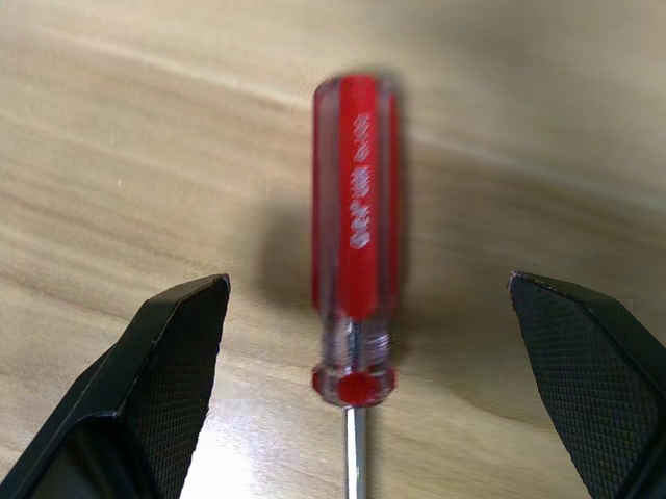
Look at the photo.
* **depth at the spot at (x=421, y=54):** 123 millimetres.
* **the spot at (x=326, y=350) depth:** 112 millimetres.
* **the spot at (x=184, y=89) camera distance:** 125 millimetres.
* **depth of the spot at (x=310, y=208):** 120 millimetres.
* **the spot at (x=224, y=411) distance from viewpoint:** 116 millimetres.
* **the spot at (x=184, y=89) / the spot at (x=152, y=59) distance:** 14 millimetres.
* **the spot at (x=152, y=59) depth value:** 125 millimetres.
